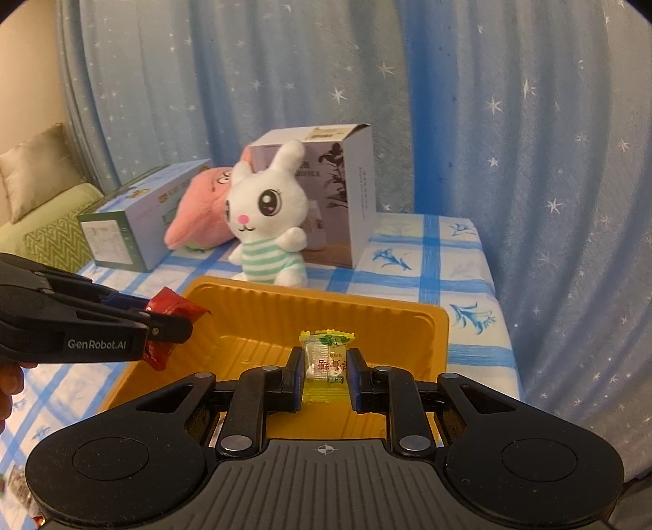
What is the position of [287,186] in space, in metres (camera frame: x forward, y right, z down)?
(0.333, -0.042, -0.108)

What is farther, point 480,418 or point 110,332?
point 110,332

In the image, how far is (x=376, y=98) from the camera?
1.459 ft

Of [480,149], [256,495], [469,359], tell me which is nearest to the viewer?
[256,495]

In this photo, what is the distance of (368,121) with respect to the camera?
0.473m

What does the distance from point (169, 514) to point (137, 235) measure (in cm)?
53.2

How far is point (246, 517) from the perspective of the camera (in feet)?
0.121

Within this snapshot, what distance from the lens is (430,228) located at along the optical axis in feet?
1.655

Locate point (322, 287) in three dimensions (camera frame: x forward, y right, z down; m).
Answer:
(0.406, -0.003, 0.007)

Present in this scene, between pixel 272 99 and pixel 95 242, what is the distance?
1.629 ft

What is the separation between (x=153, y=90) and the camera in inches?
27.72

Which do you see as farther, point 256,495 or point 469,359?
point 469,359

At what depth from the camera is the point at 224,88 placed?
639 millimetres

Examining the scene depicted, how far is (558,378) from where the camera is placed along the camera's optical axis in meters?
0.579

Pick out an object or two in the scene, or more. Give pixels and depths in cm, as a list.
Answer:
- yellow candy (327,359): 14.1 cm

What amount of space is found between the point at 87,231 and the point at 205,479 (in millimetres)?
659

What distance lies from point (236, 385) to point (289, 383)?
17 millimetres

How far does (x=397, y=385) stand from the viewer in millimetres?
85
